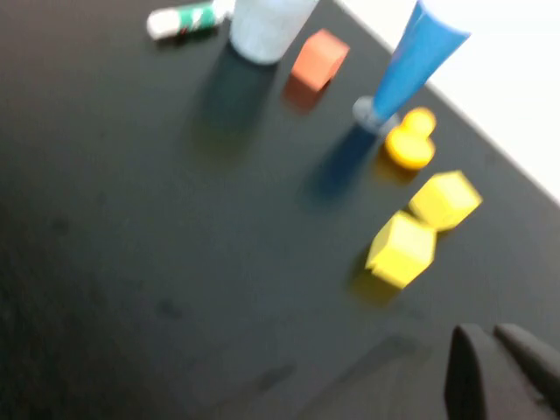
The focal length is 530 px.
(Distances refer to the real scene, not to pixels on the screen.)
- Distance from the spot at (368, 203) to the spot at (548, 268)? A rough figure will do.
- about 20 centimeters
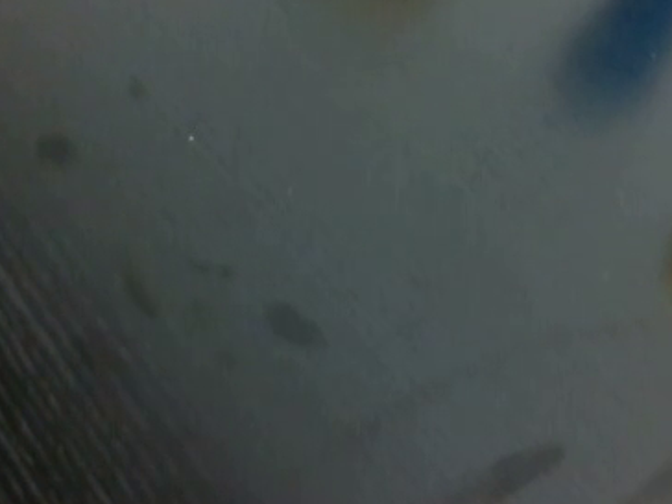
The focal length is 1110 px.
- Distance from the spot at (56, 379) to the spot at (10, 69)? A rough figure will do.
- about 10 centimeters
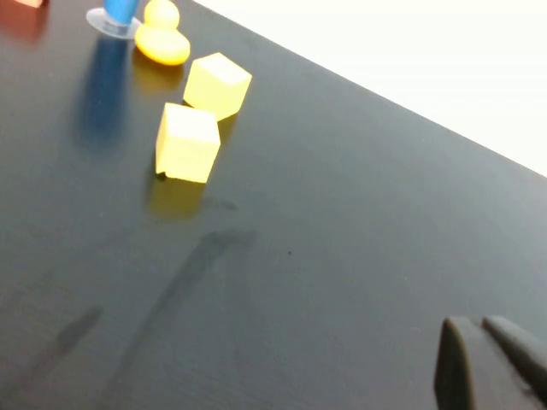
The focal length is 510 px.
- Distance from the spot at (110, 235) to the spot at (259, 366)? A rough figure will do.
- about 11 centimeters
